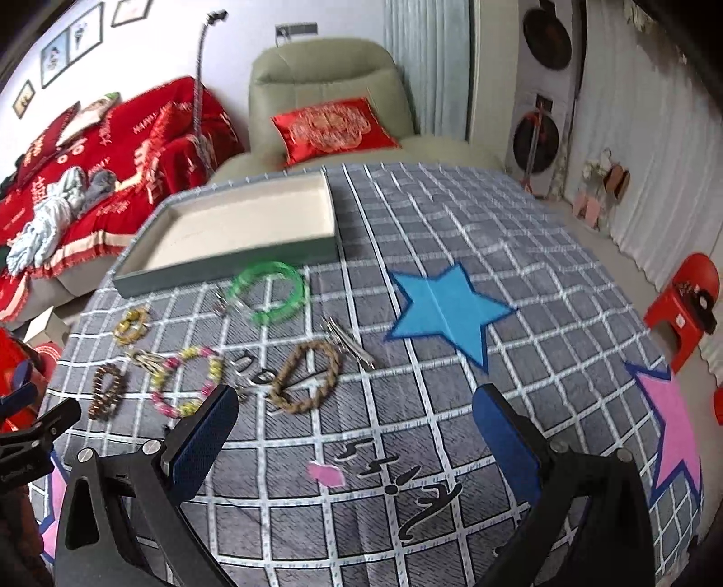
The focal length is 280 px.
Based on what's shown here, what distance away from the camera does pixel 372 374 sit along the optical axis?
0.200 meters

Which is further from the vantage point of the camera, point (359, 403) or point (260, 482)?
point (359, 403)

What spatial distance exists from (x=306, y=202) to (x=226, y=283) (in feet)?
0.623

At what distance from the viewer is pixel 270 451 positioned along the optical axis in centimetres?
16.0

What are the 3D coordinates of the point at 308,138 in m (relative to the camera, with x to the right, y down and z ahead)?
(-0.160, -0.602, 0.846)

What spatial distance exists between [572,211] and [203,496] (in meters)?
2.504

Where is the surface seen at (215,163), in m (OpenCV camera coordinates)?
(-0.649, -0.682, 1.059)

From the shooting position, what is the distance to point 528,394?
0.177 m

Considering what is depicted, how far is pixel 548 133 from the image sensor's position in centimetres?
127.9

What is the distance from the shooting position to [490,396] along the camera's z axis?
0.091 m

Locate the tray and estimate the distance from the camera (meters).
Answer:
(235, 267), 0.270 meters

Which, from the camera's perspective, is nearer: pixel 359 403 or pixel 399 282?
pixel 359 403

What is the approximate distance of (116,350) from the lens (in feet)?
0.710

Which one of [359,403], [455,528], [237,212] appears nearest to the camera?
[455,528]

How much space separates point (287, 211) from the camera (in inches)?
14.75

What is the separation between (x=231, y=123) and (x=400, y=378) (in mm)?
1767

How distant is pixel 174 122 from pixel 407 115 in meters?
1.070

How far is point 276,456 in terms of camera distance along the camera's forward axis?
0.518 feet
